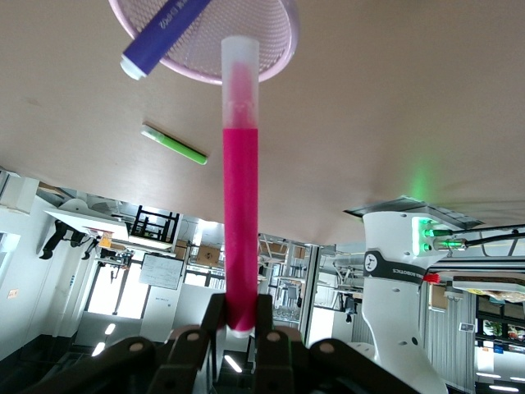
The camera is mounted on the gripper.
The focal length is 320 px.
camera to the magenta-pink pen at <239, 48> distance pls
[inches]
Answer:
Roughly 4.7 inches.
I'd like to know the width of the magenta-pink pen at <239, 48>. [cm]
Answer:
My estimate is 1.4 centimetres.
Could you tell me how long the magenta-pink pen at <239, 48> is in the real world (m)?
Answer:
Around 0.126 metres long.
